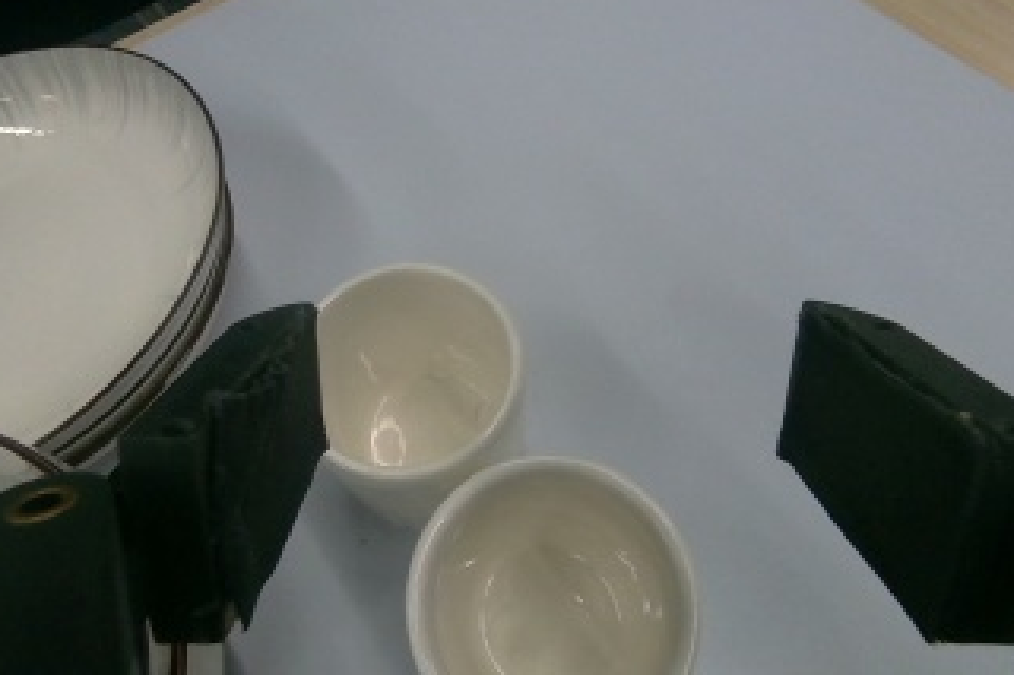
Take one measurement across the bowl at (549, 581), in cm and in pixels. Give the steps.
Actual size: about 6.1 cm
Edge pixels: (413, 565), (689, 565)
Apparent size = 689 - 413 = 276 px
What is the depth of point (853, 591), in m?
0.21
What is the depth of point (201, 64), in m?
0.34
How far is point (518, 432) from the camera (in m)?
0.18
